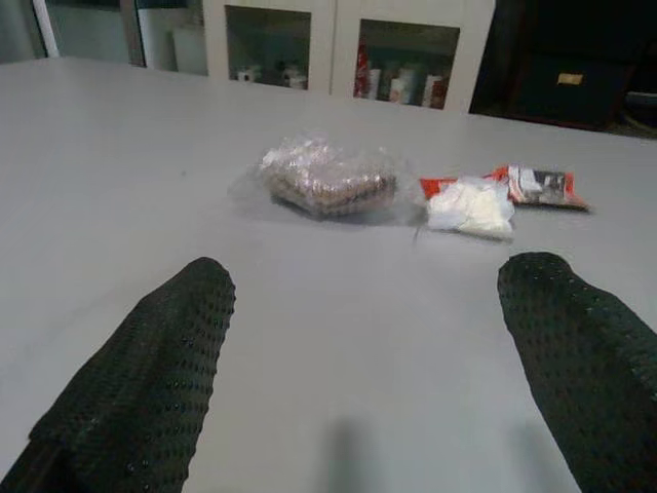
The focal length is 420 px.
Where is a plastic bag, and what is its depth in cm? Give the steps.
Position in the image: (473, 205)
Opposite edges: (430, 199), (513, 211)
Size in pixels = sqrt((513 - 430)^2 + (211 - 199)^2) = 84 px
True size: about 6.5 cm
Depth = focal length * true size / size in pixels = 420 * 6.5 / 84 = 32.5 cm
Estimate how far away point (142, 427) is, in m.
0.060
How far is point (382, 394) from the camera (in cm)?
19.0
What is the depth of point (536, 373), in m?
0.084
